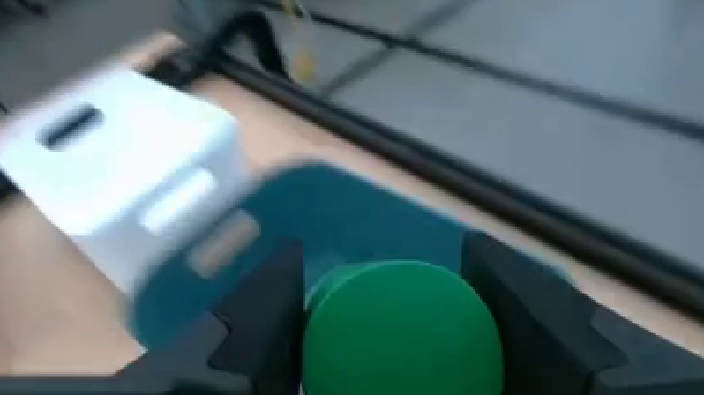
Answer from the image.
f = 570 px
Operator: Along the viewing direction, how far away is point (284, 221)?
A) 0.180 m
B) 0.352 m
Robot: B
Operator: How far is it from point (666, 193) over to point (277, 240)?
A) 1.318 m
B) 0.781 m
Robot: A
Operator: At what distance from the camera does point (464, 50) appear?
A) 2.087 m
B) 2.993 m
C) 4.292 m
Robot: A
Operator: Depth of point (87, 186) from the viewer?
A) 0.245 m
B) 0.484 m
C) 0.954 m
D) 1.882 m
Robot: B
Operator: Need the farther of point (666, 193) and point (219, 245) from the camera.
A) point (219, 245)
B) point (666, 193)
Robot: B
